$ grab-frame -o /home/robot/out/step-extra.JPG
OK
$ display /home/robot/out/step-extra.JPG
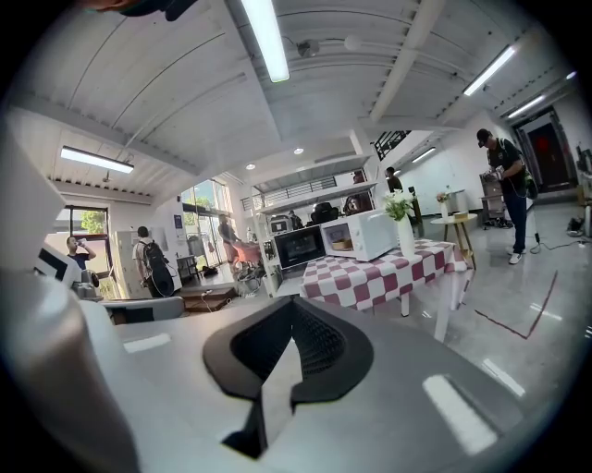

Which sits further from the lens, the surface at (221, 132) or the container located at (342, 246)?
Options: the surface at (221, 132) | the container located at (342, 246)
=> the surface at (221, 132)
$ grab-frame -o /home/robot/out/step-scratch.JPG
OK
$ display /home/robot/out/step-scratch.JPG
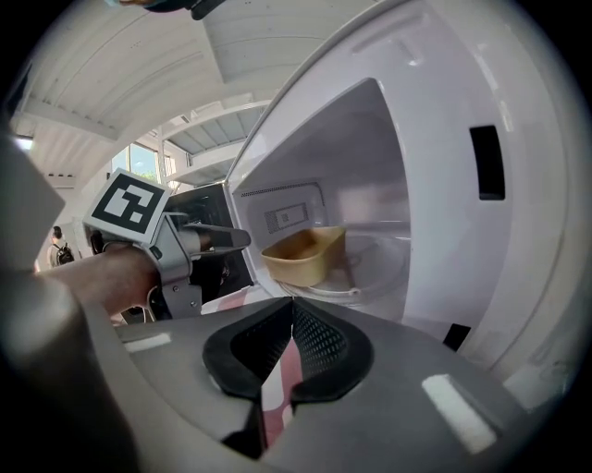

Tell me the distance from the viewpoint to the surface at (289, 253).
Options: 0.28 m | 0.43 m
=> 0.28 m
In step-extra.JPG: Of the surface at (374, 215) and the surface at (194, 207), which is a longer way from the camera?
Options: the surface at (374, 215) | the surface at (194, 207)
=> the surface at (194, 207)
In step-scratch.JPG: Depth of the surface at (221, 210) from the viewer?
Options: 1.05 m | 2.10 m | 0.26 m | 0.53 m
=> 0.26 m
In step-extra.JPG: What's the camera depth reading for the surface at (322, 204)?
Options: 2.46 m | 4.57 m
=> 2.46 m
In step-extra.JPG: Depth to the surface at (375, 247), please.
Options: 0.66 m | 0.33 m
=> 0.66 m
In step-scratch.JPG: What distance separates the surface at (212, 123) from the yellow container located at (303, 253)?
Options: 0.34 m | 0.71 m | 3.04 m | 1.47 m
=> 1.47 m
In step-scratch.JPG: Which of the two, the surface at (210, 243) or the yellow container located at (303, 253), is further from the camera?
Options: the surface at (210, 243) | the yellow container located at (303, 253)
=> the yellow container located at (303, 253)
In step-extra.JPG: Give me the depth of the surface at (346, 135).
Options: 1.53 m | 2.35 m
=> 2.35 m
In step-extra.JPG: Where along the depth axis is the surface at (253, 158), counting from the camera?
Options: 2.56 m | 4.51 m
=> 2.56 m
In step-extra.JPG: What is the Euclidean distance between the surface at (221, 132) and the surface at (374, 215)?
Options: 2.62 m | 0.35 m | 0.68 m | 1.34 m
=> 2.62 m
